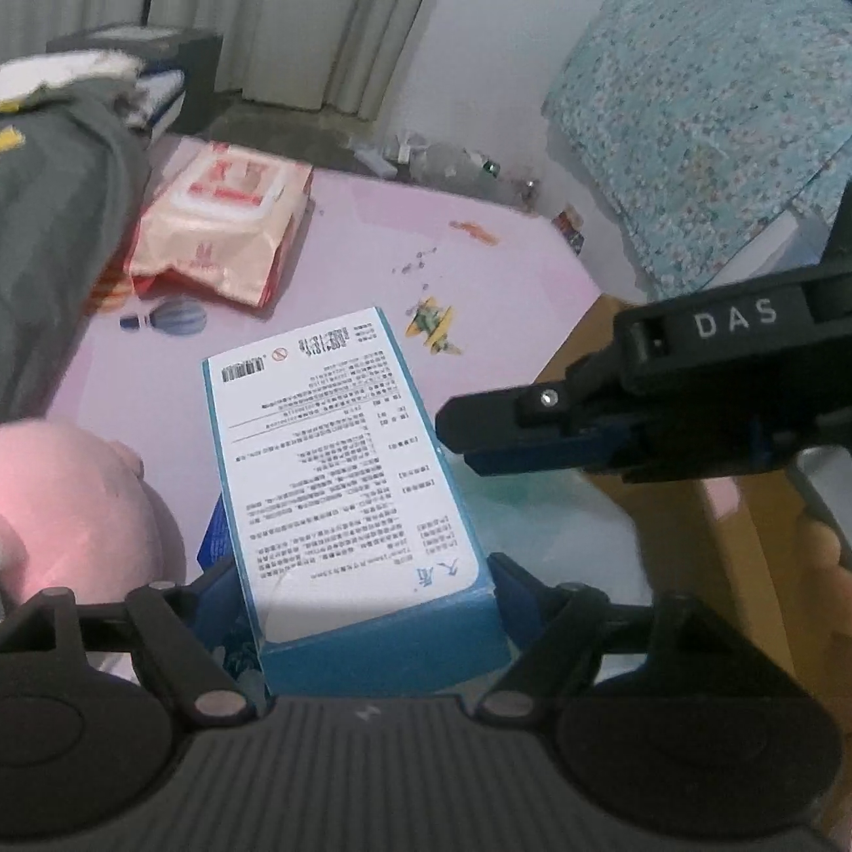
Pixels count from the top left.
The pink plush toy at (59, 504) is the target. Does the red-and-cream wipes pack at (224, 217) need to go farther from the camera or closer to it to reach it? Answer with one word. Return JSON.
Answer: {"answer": "closer"}
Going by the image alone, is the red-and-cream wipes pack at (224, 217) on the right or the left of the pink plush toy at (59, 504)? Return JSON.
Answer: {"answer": "right"}
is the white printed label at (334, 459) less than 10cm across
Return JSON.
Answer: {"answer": true}
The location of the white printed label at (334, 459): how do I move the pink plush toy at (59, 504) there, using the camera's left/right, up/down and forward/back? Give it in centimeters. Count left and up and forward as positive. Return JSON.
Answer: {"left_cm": -10, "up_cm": 2, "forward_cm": -1}
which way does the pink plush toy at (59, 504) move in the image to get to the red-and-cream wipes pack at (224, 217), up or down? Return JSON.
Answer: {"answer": "up"}
